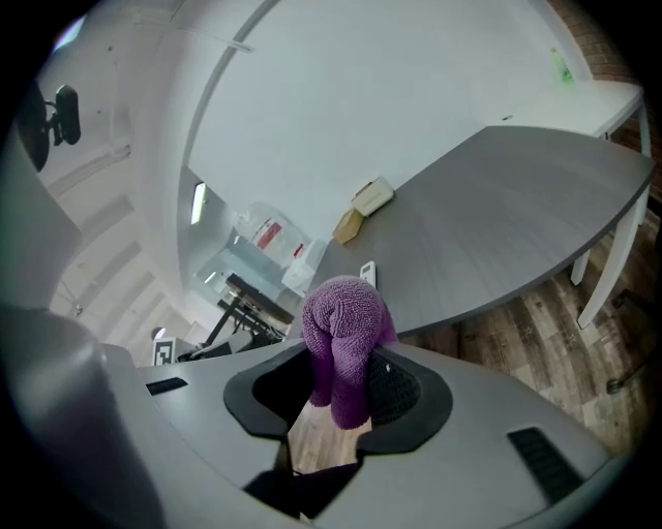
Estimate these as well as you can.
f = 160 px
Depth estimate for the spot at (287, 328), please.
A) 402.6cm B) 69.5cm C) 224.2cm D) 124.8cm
C)
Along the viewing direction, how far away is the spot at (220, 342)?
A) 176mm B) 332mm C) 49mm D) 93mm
A)
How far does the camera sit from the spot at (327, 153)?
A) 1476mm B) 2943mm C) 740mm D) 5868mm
C)
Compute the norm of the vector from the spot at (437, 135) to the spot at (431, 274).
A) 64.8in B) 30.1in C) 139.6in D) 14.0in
B)
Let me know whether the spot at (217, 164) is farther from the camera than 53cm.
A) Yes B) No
A)
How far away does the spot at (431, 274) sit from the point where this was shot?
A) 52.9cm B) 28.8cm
B)
